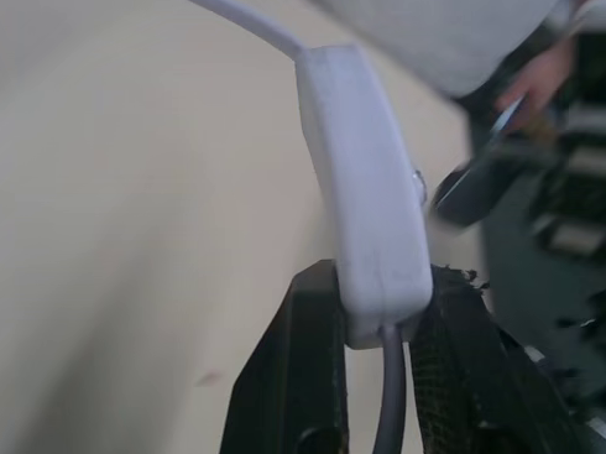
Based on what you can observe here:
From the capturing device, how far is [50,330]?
187mm

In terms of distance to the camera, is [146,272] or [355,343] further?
[146,272]

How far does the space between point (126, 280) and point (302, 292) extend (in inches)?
6.31

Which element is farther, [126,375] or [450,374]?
[126,375]

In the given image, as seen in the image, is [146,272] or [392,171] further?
[146,272]

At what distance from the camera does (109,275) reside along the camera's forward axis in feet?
0.70

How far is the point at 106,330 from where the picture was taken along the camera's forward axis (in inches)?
7.81

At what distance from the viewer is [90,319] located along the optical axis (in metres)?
0.20

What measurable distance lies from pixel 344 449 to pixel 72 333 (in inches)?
6.30

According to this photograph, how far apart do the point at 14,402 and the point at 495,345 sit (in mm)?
163

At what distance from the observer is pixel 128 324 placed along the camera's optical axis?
0.671 ft

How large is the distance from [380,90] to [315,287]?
0.124 feet

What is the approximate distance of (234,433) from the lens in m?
0.06

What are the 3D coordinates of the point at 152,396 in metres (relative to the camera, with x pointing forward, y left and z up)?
(0.190, 0.058, -0.065)

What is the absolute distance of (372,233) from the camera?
0.08 m

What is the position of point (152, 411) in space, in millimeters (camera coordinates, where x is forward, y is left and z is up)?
(186, 57, -70)

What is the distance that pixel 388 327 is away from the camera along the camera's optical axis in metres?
0.08

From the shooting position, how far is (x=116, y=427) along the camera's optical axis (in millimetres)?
176

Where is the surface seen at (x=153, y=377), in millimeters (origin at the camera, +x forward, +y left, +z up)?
(195, 59, -60)
